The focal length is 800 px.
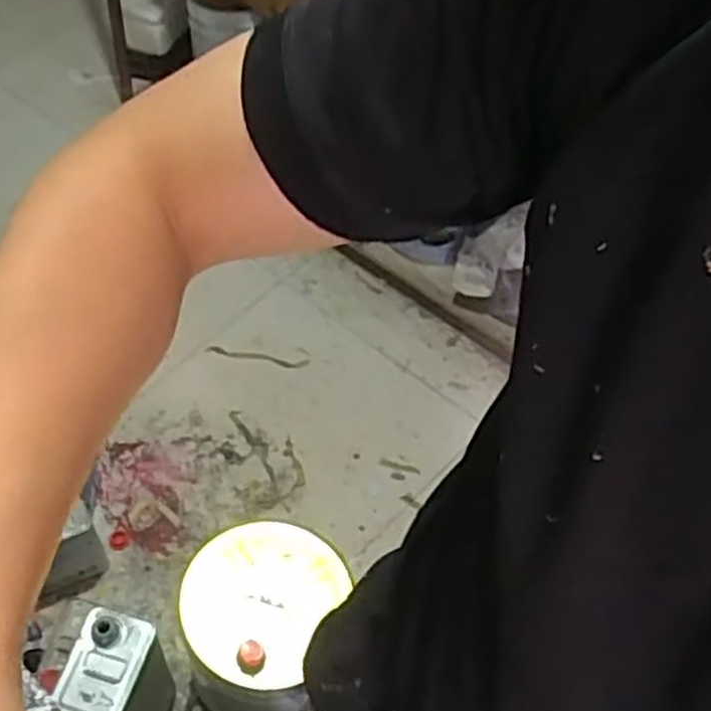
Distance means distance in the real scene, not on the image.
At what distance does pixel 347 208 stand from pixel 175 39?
1.76 meters

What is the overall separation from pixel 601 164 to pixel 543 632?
16.4 cm

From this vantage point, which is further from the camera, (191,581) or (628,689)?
(191,581)

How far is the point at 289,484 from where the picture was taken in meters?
1.51

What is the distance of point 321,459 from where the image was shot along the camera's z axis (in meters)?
1.55

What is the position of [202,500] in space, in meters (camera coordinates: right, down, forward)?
(-0.289, 0.274, 1.479)

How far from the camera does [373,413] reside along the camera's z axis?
5.275 feet

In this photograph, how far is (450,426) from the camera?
159.9cm

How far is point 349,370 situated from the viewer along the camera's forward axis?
1661 mm

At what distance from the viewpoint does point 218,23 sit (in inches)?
65.69

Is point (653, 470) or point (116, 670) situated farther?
point (116, 670)

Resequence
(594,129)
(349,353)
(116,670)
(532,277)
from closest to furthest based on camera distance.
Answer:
(594,129), (532,277), (116,670), (349,353)

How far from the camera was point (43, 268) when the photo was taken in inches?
11.84

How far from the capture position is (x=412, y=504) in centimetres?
150.2

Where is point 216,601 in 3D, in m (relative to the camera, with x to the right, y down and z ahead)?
(-0.193, 0.346, 1.081)

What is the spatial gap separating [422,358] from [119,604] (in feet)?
2.52

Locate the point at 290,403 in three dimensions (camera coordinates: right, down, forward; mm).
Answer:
(-133, 100, 1621)

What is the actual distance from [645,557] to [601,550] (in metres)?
0.01

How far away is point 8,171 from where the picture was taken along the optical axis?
182.5cm

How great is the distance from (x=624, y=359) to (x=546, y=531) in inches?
2.73

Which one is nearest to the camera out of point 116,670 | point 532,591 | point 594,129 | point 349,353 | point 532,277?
point 594,129

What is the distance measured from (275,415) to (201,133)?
4.261 feet

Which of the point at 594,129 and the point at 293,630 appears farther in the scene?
the point at 293,630
